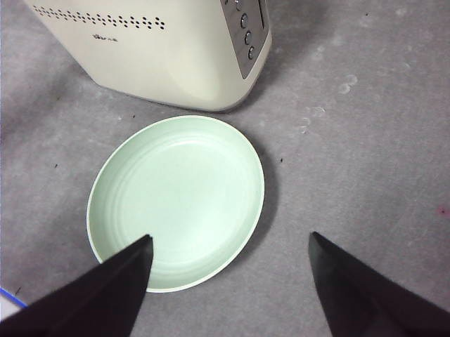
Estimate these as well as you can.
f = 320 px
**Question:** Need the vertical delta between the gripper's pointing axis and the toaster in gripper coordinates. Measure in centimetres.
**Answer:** Offset is 6.3 cm up.

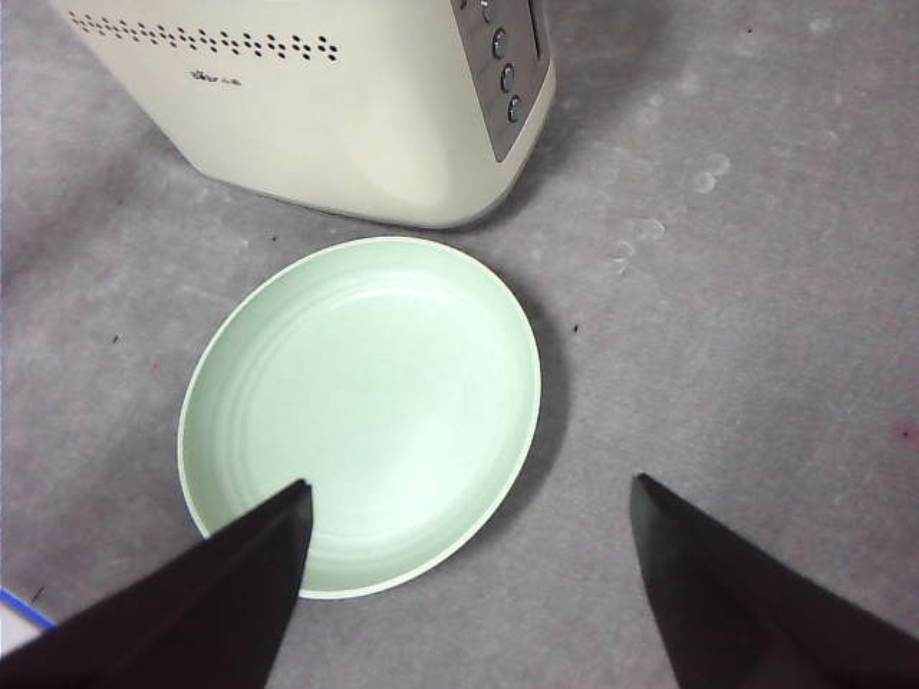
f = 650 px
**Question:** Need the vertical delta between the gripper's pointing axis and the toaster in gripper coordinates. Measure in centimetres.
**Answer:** Offset is 6.3 cm up.

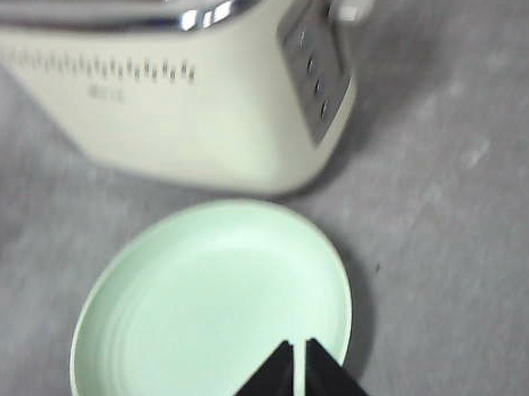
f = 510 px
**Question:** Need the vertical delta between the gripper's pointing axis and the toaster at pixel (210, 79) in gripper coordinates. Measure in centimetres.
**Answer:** Offset is 4.6 cm up.

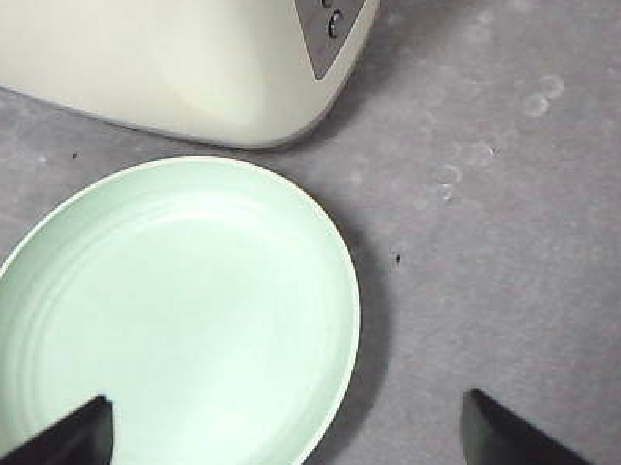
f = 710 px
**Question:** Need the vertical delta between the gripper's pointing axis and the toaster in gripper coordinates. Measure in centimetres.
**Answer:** Offset is 5.8 cm up.

